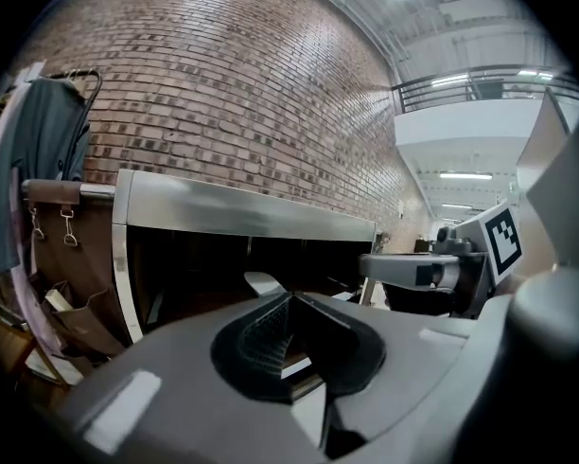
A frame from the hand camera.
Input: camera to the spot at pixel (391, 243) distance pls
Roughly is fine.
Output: roughly 208 centimeters
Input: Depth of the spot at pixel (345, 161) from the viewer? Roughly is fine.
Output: roughly 112 centimeters
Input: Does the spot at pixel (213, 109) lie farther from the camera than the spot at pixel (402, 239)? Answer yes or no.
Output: no
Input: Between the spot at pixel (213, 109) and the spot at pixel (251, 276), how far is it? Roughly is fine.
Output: roughly 83 centimeters
